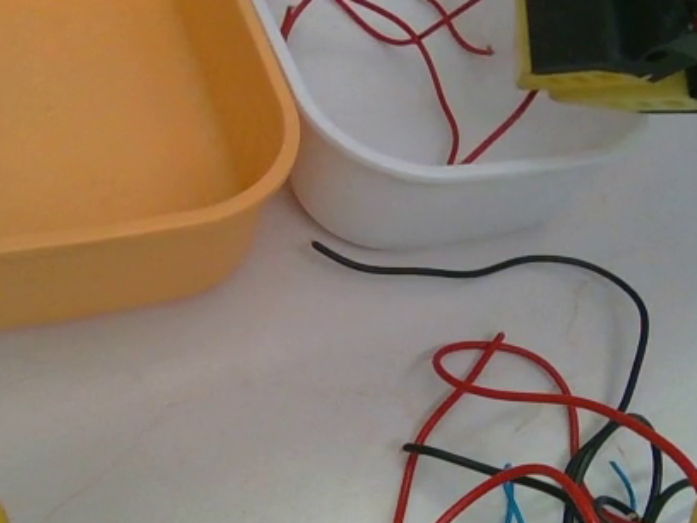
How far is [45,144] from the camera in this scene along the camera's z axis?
28.8 cm

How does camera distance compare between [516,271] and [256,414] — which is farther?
[516,271]

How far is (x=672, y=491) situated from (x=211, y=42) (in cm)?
27.1

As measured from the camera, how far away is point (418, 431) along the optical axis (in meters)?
0.25

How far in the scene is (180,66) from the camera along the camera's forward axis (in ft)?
1.10

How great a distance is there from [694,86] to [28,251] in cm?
22.0

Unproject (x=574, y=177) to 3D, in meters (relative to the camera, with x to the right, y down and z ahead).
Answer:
(0.092, -0.034, 0.277)

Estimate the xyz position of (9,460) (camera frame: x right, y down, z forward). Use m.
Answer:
(-0.109, 0.064, 0.212)

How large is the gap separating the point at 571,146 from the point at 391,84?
0.10 metres

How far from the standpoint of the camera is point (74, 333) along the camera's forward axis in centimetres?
24.3

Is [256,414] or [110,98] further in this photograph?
[110,98]

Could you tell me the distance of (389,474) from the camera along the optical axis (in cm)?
23.9

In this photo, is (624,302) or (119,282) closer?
(119,282)

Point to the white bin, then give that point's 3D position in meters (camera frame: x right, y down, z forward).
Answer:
[422,218], at (0.029, -0.017, 0.272)

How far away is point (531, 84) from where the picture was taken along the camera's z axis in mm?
245

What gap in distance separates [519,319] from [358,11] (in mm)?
215

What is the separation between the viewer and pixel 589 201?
35.3cm

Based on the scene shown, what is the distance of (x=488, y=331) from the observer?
0.29 m
